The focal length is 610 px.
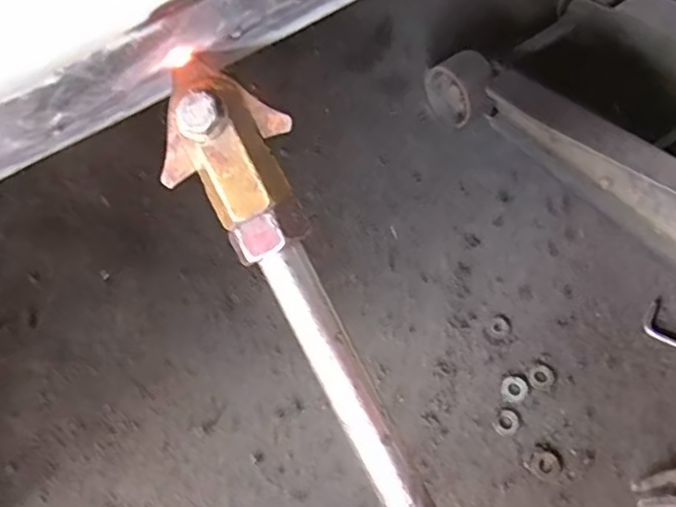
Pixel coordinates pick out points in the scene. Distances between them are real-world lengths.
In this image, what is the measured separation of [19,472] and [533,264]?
0.541 meters

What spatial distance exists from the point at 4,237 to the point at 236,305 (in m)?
0.274

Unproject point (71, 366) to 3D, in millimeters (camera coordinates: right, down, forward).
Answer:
(-263, 111, 593)

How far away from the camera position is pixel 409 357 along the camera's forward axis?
600 millimetres

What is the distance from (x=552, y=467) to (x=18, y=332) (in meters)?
0.533

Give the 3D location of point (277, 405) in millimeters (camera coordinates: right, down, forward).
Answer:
(-57, 143, 574)

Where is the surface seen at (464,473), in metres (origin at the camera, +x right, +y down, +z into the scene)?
(0.111, 0.194, 0.542)

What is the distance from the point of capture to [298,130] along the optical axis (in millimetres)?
783

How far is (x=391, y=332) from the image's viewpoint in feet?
2.017

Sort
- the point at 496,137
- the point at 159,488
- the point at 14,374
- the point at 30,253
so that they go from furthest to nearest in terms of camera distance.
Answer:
the point at 496,137
the point at 30,253
the point at 14,374
the point at 159,488

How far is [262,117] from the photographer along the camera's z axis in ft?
0.621

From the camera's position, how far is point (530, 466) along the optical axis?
1.786 ft

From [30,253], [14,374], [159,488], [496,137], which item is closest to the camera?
[159,488]

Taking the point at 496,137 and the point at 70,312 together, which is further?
the point at 496,137

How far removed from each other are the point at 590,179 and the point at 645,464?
298 millimetres

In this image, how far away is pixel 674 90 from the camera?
74.4 centimetres

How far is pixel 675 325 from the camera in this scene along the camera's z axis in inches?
24.40

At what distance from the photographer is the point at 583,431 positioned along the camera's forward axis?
0.557 metres

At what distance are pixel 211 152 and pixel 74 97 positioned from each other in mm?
41

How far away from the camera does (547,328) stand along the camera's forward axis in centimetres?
61.4

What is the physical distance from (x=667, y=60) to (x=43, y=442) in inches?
31.15

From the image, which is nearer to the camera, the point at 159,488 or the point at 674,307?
the point at 159,488

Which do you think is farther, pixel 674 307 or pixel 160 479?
pixel 674 307
